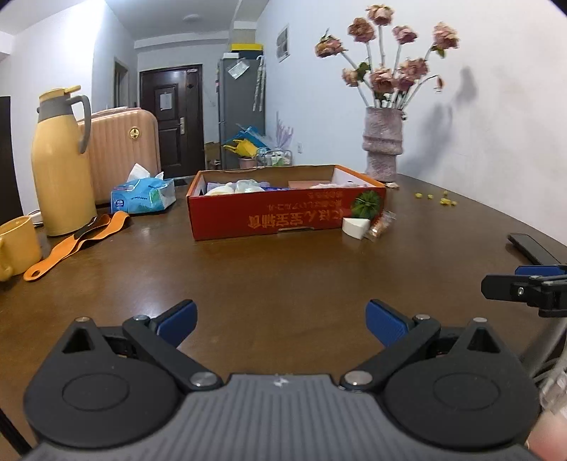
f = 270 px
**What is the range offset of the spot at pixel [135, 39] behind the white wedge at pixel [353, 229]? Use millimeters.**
approximately 2643 millimetres

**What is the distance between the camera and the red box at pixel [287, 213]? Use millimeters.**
approximately 402 millimetres

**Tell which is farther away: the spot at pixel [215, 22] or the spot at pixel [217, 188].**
the spot at pixel [215, 22]

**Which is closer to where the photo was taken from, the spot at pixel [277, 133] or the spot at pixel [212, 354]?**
the spot at pixel [212, 354]

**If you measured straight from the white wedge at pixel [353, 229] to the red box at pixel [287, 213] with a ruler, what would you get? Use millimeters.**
approximately 105 millimetres

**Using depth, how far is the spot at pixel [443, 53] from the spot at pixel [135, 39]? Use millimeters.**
approximately 4820 millimetres

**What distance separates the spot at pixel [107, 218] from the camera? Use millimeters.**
approximately 458 millimetres

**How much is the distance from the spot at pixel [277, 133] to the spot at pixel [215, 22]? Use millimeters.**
approximately 2528 millimetres

